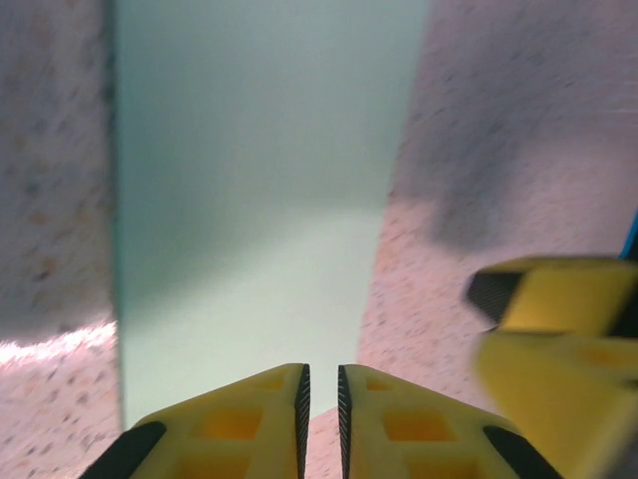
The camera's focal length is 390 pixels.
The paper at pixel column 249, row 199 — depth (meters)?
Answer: 0.12 m
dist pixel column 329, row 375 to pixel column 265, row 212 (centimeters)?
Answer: 9 cm
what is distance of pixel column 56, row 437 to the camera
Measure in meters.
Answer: 0.10 m
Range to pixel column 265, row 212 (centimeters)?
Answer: 12 cm
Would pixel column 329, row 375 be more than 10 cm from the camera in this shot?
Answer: yes
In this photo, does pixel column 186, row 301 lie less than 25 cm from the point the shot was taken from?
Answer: yes
